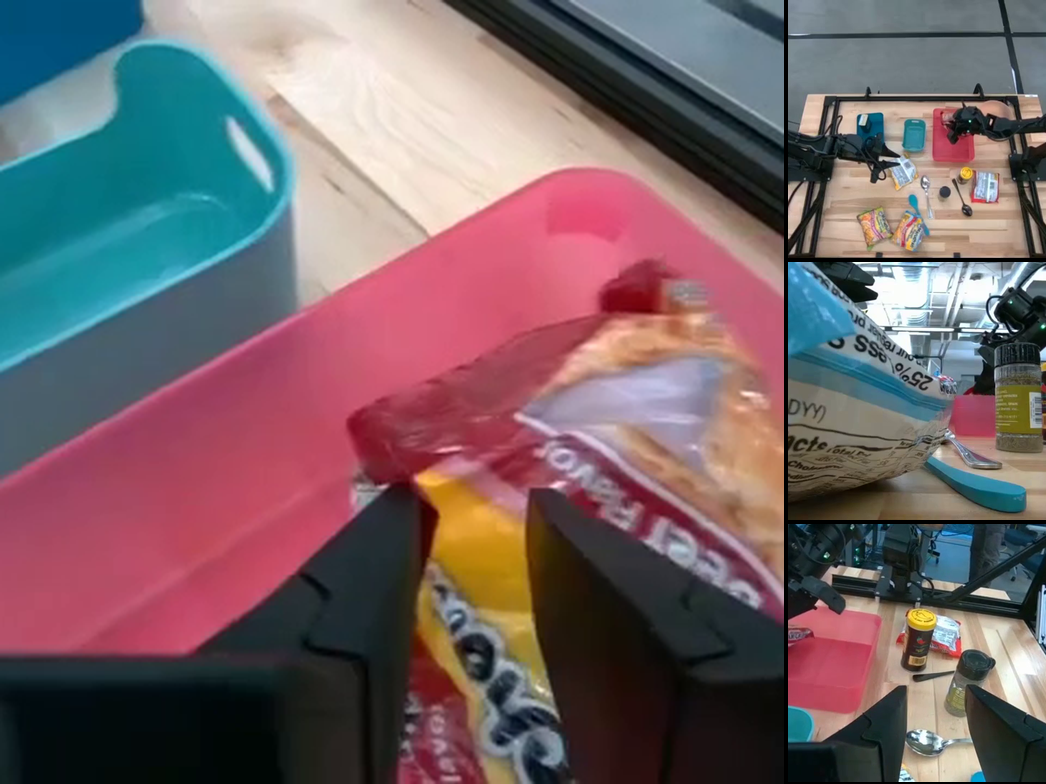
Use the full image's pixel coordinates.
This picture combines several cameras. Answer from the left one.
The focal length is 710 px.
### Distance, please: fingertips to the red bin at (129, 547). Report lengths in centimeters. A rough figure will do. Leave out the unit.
11

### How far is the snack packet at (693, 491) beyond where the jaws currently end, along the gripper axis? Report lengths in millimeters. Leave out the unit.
11

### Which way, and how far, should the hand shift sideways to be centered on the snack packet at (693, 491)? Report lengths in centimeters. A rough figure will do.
right by 4

